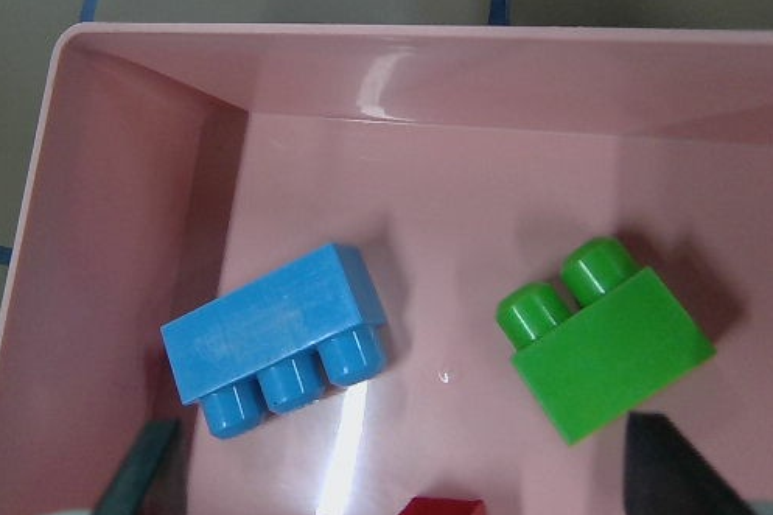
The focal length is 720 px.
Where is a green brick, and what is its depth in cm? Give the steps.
Location: (594, 361)
Opposite edges: (525, 382), (666, 288)
Size in the image = √((666 - 525)² + (382 - 288)²) = 169 px
True size ≈ 6.2 cm
Distance = focal length × true size / size in the image = 720 × 6.2 / 169 = 26.4 cm
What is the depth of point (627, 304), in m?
0.266
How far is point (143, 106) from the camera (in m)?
0.342
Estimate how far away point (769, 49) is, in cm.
20.5
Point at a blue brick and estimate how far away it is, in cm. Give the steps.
Location: (241, 353)
Opposite edges: (177, 384), (377, 299)
Size in the image = √((377 - 177)² + (384 - 299)²) = 217 px
True size ≈ 9.8 cm
Distance = focal length × true size / size in the image = 720 × 9.8 / 217 = 32.5 cm
